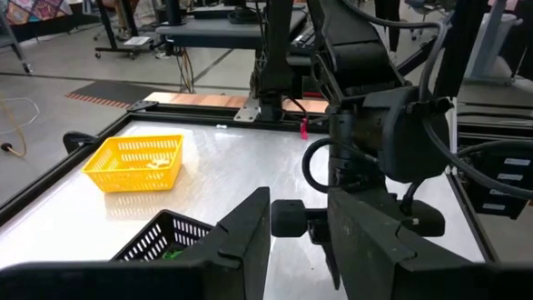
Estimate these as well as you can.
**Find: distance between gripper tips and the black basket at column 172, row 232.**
Close to 356 millimeters.

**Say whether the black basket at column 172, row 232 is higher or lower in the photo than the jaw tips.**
The black basket at column 172, row 232 is lower in the photo.

